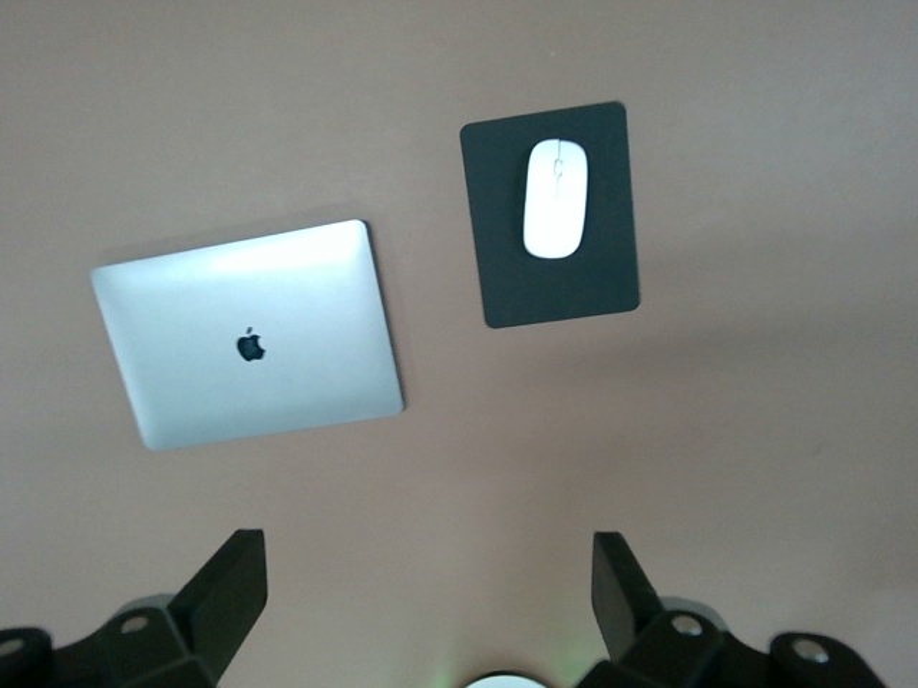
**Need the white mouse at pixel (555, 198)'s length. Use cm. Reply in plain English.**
The longest visible dimension of the white mouse at pixel (555, 198) is 11.5 cm.

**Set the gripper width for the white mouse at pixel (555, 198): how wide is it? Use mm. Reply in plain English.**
The breadth of the white mouse at pixel (555, 198) is about 60 mm.

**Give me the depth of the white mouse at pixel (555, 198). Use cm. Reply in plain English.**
The white mouse at pixel (555, 198) has a depth from the camera of 53.9 cm.

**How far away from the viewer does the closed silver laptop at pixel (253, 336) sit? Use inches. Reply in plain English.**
The closed silver laptop at pixel (253, 336) appears at a camera distance of 23.6 in.

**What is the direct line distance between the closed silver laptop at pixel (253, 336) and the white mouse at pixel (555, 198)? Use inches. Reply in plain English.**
From the closed silver laptop at pixel (253, 336) to the white mouse at pixel (555, 198) it is 13.7 in.

